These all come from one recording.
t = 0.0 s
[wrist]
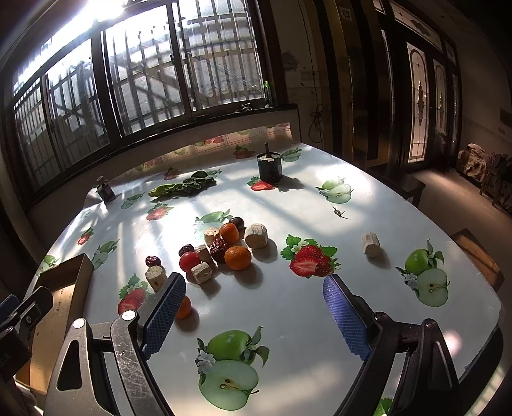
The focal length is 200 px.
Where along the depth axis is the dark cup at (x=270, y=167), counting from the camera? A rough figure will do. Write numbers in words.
forty-five centimetres
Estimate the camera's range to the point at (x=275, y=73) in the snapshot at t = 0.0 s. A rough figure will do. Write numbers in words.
one hundred ten centimetres
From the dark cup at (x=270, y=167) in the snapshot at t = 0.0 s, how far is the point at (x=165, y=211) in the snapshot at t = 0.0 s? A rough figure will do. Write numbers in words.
twenty-seven centimetres
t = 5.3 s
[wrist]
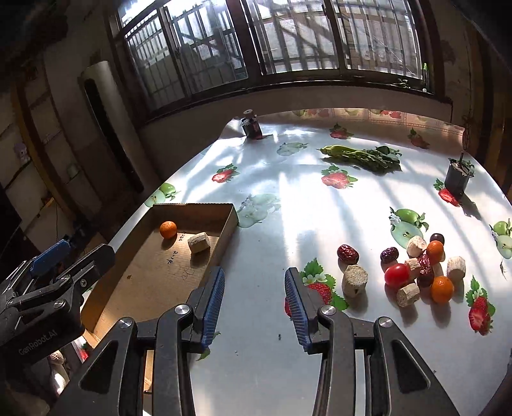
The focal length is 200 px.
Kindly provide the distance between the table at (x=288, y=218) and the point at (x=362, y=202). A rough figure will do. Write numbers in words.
thirteen centimetres
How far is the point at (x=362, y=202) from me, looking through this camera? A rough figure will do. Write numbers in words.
thirty centimetres
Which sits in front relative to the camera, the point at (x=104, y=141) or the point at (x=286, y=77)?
the point at (x=286, y=77)
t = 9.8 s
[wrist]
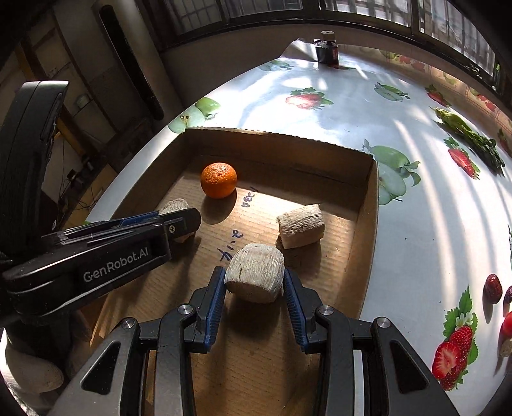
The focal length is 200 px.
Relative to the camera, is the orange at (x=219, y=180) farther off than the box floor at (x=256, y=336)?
yes
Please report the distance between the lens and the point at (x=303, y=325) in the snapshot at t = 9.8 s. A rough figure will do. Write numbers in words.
seven centimetres
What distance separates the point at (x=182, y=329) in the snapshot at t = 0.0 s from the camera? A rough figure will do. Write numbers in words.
twenty centimetres
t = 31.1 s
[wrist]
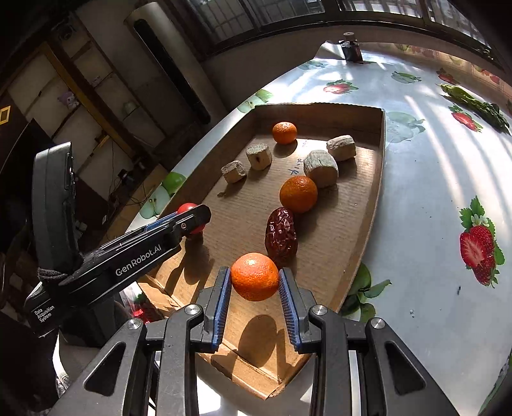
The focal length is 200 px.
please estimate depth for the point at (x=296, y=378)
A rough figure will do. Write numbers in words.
eleven centimetres
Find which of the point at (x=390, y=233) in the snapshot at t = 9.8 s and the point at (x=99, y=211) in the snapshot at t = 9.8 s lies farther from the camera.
the point at (x=99, y=211) in the snapshot at t = 9.8 s
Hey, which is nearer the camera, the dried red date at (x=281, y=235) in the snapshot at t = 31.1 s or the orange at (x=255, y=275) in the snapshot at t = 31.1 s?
the orange
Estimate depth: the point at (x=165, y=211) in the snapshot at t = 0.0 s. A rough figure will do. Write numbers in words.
forty-four centimetres
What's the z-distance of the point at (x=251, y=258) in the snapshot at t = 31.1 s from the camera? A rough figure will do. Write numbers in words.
twelve centimetres
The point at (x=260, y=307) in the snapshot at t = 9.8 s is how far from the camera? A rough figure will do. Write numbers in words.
thirteen centimetres
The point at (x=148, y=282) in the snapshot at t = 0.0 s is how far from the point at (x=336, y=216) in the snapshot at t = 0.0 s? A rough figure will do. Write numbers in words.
thirty-two centimetres
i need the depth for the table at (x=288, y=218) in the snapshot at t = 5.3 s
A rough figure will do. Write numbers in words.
thirty-two centimetres
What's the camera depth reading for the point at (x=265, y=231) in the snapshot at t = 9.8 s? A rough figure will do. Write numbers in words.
fifteen centimetres
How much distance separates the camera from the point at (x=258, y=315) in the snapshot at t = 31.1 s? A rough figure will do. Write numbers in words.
fifteen centimetres
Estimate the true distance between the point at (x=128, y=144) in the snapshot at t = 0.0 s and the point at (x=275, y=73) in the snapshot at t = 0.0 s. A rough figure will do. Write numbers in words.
one hundred twenty-one centimetres
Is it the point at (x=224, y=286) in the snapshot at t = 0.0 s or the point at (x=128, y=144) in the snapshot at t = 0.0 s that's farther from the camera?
the point at (x=128, y=144) in the snapshot at t = 0.0 s
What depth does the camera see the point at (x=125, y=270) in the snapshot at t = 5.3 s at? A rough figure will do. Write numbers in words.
thirty-one centimetres
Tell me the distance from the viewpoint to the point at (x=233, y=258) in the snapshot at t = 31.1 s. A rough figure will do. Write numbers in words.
nineteen centimetres
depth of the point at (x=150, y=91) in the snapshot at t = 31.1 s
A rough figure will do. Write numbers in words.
one hundred thirty-four centimetres
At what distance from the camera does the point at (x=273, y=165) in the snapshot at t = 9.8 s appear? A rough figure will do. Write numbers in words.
nineteen centimetres
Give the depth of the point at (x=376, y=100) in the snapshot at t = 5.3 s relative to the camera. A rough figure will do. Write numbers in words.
eighty-five centimetres
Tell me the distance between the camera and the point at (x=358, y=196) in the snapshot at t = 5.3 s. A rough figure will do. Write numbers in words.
thirty-one centimetres
